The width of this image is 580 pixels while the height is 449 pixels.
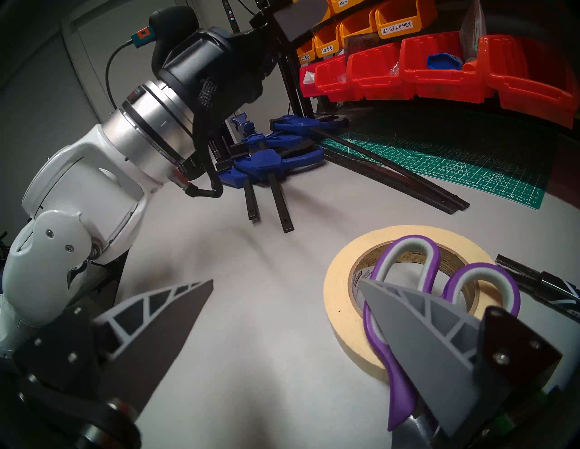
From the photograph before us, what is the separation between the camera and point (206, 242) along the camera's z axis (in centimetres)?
30.4

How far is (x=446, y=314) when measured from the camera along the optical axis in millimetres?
67

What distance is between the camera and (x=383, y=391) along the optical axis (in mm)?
110

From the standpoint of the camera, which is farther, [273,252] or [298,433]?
[273,252]

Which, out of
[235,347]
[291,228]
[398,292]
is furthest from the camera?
[291,228]

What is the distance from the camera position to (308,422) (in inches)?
4.30

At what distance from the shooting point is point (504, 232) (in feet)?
0.518

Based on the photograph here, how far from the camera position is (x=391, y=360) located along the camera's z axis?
89mm

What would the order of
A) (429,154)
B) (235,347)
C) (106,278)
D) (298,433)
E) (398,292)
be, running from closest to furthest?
(398,292) → (298,433) → (235,347) → (429,154) → (106,278)

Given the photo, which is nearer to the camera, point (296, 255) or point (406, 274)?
point (406, 274)

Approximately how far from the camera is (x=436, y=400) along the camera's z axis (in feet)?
0.179

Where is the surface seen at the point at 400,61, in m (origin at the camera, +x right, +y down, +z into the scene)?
(0.137, -0.193, 0.230)

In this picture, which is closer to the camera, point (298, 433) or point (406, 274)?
point (298, 433)

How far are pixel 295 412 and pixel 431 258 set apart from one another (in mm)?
120

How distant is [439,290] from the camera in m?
0.146

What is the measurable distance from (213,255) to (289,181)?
179 mm

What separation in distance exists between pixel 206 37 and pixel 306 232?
0.211 meters

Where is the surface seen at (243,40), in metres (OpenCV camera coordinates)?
(-0.033, -0.139, 0.150)

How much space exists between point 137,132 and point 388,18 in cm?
44.1

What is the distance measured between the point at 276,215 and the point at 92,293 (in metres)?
1.584

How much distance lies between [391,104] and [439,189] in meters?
0.438

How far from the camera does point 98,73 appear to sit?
1.405 meters

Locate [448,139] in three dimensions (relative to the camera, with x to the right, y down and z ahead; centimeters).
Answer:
(25.8, -13.3, 31.6)
